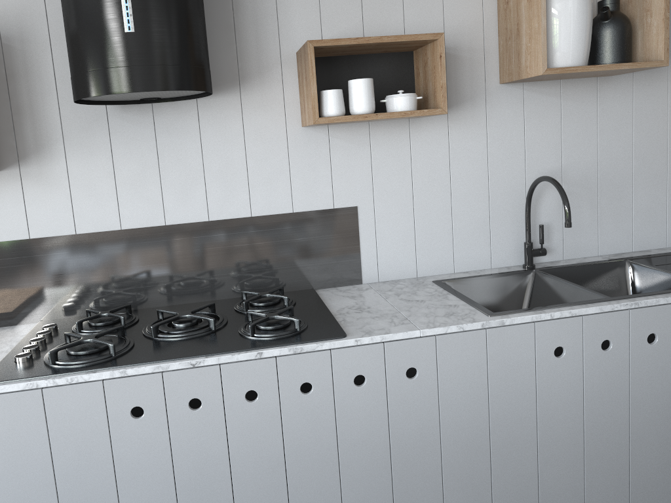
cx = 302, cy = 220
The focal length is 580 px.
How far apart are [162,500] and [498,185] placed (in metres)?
1.59

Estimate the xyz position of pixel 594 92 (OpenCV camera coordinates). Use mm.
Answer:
(1128, -495, 2241)

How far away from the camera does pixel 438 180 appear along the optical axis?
2188 mm

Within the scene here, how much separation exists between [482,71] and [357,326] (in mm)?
1101

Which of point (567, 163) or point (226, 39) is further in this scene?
point (567, 163)

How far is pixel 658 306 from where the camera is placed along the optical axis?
175 centimetres

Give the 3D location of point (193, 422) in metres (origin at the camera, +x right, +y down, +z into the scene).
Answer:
(-0.29, 0.55, 1.57)

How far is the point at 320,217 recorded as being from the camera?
214 cm

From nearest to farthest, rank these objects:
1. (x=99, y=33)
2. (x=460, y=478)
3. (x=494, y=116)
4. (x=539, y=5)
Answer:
(x=99, y=33) → (x=460, y=478) → (x=539, y=5) → (x=494, y=116)

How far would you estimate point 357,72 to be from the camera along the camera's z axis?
2.09 meters

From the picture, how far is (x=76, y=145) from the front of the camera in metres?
1.98

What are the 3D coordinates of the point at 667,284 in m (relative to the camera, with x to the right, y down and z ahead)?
(1.29, 0.23, 2.04)

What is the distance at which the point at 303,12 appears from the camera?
6.68 feet

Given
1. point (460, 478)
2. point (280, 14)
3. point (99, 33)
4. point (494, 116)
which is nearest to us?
point (99, 33)

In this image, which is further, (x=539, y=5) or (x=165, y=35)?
(x=539, y=5)

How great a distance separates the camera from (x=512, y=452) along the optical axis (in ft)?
5.69

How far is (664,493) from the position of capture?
1.84 m

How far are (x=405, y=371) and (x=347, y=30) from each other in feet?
3.91

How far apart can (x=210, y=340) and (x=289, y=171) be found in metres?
0.72

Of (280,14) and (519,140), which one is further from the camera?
(519,140)

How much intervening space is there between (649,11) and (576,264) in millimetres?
927

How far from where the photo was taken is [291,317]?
169cm

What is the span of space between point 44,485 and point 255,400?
0.59m
